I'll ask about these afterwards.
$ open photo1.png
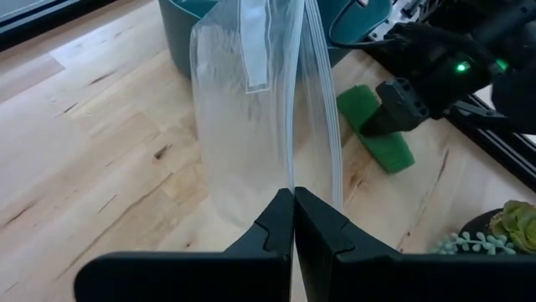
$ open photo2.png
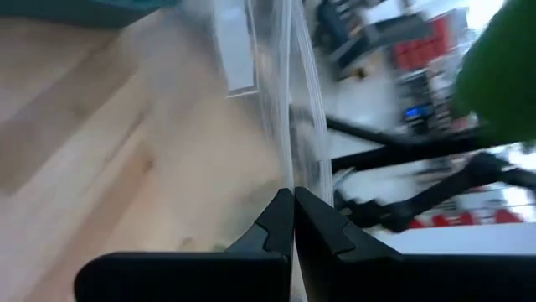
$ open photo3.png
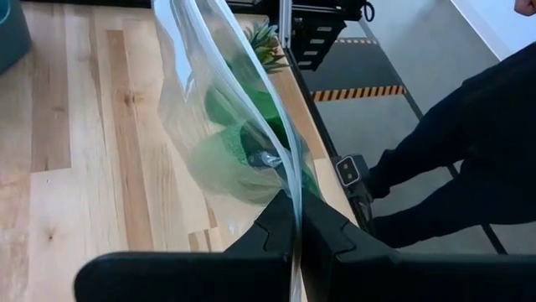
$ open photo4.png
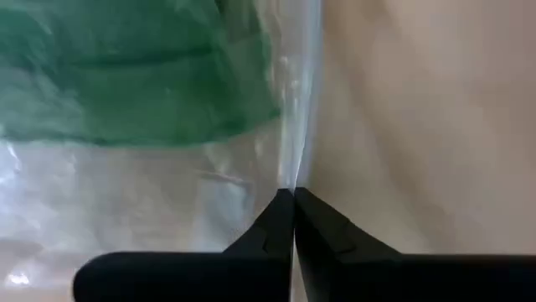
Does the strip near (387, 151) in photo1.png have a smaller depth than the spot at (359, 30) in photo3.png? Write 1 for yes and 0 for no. 1
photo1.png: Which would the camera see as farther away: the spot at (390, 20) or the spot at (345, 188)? the spot at (390, 20)
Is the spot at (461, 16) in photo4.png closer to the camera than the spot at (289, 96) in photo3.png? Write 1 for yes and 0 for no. 1
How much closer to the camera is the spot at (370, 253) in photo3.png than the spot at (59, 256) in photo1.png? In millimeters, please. 184 mm
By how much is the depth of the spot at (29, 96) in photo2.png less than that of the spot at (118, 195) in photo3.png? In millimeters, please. 125 mm
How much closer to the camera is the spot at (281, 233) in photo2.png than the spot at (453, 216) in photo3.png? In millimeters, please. 729 mm
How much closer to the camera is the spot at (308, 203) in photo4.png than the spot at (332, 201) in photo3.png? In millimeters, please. 385 mm
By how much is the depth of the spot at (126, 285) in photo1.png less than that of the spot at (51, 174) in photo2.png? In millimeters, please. 214 mm
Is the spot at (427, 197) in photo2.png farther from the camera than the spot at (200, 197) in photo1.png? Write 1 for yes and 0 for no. 1
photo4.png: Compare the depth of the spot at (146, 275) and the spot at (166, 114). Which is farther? the spot at (166, 114)
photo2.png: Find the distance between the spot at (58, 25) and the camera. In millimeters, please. 283 mm
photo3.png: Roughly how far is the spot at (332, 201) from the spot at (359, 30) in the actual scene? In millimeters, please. 2000 mm
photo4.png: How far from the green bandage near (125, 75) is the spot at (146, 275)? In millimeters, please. 111 mm
